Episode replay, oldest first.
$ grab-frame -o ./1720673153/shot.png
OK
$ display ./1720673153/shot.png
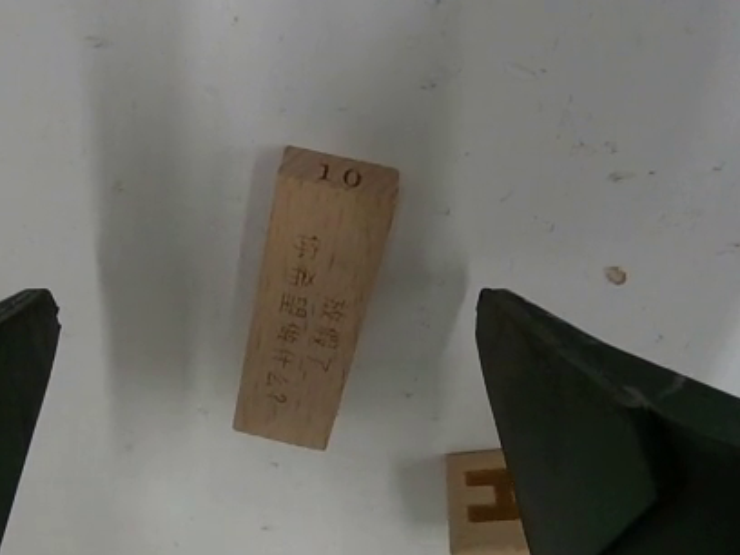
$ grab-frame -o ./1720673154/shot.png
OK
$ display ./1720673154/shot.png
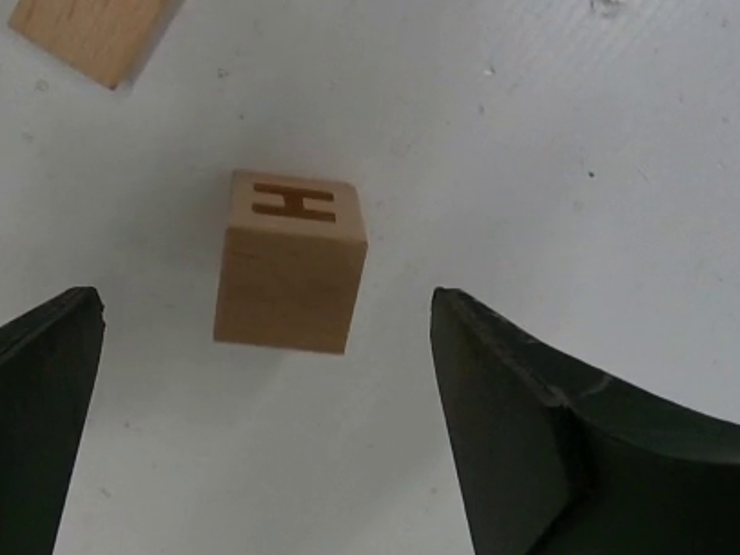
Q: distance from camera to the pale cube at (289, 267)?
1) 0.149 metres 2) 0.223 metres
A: 1) 0.149 metres
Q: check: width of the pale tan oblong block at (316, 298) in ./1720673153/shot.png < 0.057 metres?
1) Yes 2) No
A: 1) Yes
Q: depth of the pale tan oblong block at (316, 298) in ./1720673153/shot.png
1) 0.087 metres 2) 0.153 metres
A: 2) 0.153 metres
